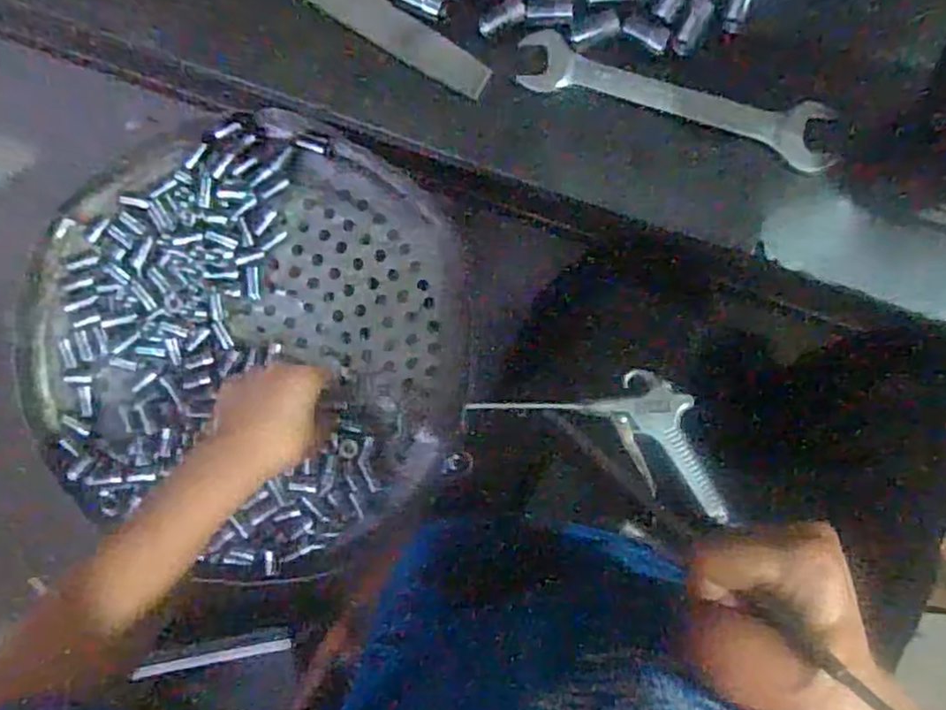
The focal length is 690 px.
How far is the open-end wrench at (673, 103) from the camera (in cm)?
37.8
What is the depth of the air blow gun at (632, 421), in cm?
51.6
